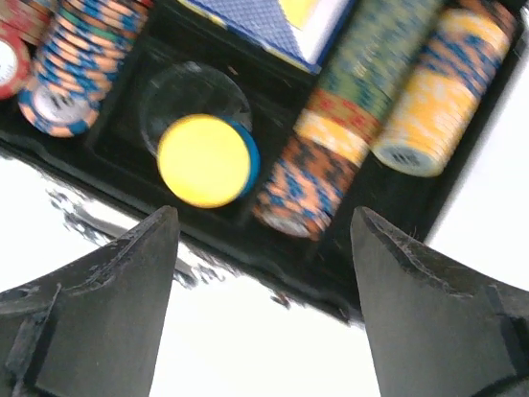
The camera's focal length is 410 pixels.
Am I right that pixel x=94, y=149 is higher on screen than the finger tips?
yes
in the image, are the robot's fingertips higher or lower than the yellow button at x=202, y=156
lower
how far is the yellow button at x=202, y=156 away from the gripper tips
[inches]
about 3.6 in
